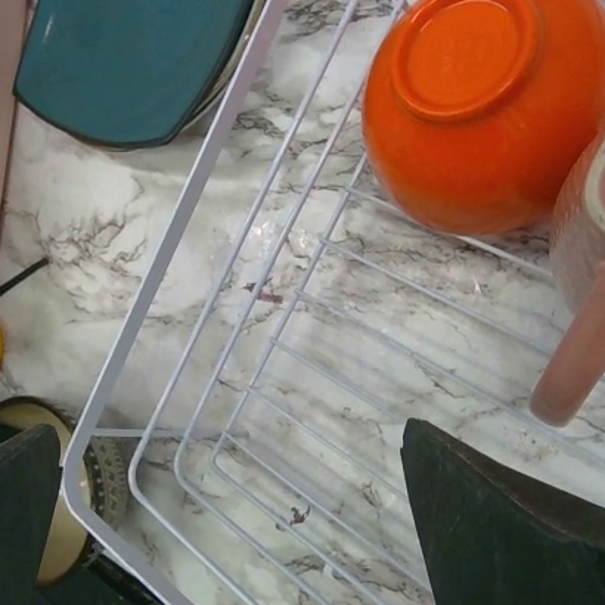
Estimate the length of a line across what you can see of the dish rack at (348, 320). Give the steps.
Physical size ≈ 25.3 cm
Opposite edges: (217, 578), (543, 259)
Apparent size = √((543 − 217)² + (578 − 259)²) = 456 px
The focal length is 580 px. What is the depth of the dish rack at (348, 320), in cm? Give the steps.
Distance = focal length × physical size ÷ apparent size = 580 × 25.3 ÷ 456 = 32.2 cm
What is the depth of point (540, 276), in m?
0.272
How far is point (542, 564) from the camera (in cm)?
7.6
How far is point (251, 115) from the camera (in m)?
0.359
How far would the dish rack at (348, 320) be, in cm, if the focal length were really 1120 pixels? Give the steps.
Distance = focal length × physical size ÷ apparent size = 1120 × 25.3 ÷ 456 = 62.1 cm
